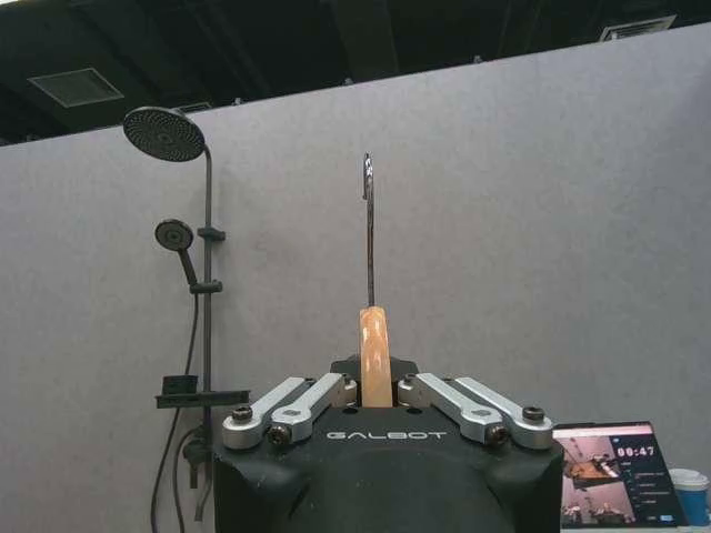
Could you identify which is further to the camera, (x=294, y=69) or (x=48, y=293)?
(x=294, y=69)

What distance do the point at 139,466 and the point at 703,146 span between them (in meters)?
2.09

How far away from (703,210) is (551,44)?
3590mm

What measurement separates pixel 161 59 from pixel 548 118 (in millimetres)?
3385

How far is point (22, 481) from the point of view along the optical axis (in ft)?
4.98

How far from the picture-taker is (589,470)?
3.415 ft

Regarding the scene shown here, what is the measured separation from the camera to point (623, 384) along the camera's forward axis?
1239 mm

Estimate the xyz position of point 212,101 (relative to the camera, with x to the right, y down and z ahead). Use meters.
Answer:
(-1.330, -1.628, 4.194)

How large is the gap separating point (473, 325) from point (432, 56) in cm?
386.9

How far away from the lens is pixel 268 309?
1.48m

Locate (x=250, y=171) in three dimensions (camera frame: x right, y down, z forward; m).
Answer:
(-0.366, -0.360, 1.598)

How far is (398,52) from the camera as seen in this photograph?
14.221 ft

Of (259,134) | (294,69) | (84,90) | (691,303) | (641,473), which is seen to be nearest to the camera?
(641,473)

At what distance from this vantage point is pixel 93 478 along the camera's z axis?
57.98 inches

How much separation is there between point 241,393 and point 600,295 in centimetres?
113.3

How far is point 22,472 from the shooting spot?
1.52m

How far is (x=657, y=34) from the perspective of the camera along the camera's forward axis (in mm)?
1368

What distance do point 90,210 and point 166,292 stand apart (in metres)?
0.49

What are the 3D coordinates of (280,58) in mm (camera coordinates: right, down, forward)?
(-699, -2125, 4347)

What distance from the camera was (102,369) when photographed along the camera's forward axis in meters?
1.55

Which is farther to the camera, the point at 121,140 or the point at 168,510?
the point at 121,140

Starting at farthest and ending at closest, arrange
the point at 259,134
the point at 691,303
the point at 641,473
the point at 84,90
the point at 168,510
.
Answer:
the point at 84,90 → the point at 259,134 → the point at 168,510 → the point at 691,303 → the point at 641,473
